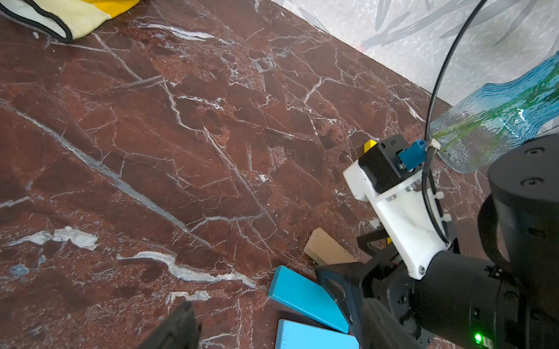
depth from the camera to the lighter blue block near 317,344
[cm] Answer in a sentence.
By my estimate, the lighter blue block near 317,344 is 22.0 cm from the camera.
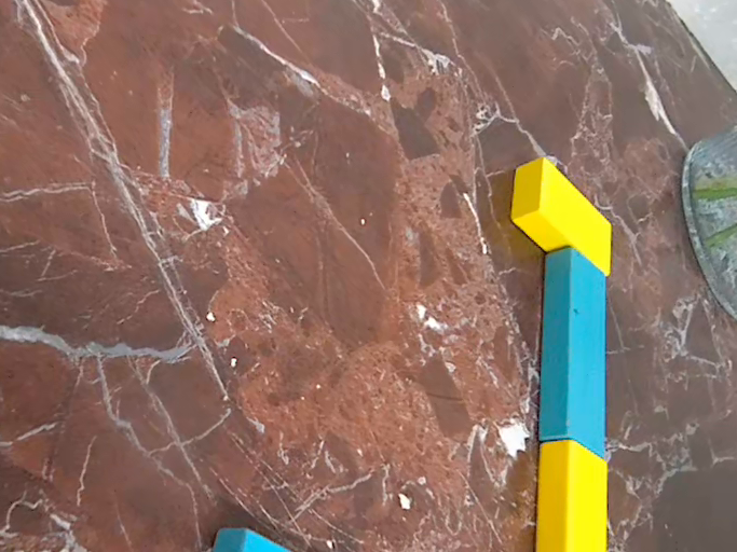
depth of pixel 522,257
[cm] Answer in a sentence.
By my estimate, pixel 522,257 is 37.6 cm from the camera.
